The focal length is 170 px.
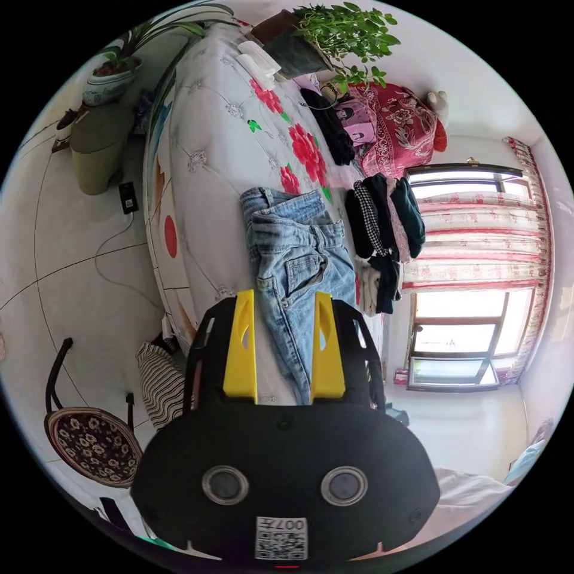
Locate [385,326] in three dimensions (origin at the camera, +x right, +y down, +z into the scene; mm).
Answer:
(1333, 493, 2076)

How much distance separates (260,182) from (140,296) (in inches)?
31.39

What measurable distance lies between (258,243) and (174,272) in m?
0.262

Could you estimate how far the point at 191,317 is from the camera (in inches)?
12.63

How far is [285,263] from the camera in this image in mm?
198

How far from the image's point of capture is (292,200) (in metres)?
0.217

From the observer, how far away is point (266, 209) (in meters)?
0.174

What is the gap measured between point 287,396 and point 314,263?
0.747ft

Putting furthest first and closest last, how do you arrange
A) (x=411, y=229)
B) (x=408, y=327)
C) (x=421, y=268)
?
1. (x=408, y=327)
2. (x=421, y=268)
3. (x=411, y=229)

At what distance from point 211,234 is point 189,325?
0.891 feet

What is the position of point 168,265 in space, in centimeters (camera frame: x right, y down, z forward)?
(-28.8, -5.9, 33.3)

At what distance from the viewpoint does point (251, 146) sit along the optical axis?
193mm

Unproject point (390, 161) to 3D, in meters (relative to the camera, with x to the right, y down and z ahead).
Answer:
(0.728, -0.943, 0.866)

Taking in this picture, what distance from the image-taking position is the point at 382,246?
0.580 meters

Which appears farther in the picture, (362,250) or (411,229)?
(362,250)

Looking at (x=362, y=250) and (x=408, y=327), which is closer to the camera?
(x=362, y=250)

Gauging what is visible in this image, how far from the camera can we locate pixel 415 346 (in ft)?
6.906

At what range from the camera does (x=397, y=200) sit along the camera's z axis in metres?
0.451

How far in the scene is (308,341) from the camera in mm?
254

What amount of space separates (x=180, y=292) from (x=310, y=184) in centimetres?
39.0

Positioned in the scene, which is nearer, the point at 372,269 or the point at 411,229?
the point at 411,229

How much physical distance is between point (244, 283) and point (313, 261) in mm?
99

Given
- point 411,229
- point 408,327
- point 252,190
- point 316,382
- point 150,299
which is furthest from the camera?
point 408,327
